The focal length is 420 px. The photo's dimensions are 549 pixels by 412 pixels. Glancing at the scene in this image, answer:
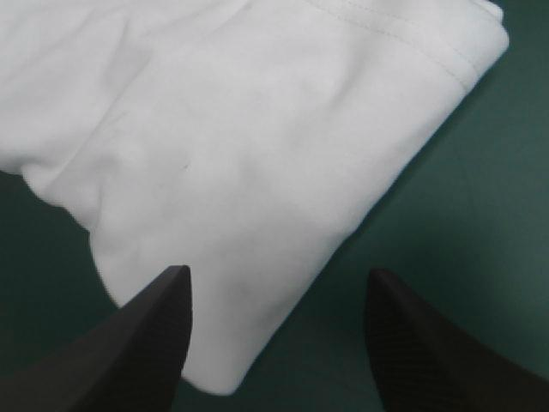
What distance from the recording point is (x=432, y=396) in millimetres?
76

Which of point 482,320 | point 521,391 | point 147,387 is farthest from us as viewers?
point 482,320

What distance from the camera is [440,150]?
0.171m

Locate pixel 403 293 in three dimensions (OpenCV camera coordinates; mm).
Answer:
(31, 26, 102)

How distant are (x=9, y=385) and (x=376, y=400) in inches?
5.63

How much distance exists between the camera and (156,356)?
0.303 ft

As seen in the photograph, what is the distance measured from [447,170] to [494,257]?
0.121 ft

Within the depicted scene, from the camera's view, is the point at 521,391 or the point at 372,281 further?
the point at 372,281

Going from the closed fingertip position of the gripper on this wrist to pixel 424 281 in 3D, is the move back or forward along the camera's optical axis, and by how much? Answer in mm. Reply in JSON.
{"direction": "forward", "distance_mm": 45}

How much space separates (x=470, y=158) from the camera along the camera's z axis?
16.7cm

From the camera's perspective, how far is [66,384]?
6.5 cm

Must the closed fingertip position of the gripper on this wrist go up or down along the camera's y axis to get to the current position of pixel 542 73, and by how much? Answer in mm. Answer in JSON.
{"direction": "up", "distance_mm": 76}

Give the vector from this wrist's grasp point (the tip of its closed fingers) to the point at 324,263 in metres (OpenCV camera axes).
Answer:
(0.020, 0.000, 0.054)

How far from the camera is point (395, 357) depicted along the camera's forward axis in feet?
0.317

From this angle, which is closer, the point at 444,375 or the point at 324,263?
the point at 444,375

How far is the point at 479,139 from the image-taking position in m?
0.167

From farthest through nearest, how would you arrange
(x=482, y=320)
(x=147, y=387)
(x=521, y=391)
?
(x=482, y=320) → (x=147, y=387) → (x=521, y=391)

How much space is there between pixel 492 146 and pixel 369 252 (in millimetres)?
63

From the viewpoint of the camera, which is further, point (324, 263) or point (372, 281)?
point (324, 263)

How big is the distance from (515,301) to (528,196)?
1.53 inches

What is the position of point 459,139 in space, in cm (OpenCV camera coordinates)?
(7.4, -1.8, 16.9)

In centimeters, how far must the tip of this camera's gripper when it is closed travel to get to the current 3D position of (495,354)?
5.9

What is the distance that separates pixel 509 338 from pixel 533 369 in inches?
0.49

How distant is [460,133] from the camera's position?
0.169m

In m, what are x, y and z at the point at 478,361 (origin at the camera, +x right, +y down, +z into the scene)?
(0.036, 0.031, 0.075)

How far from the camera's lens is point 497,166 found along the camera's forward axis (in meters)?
0.165

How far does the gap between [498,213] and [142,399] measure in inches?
5.43
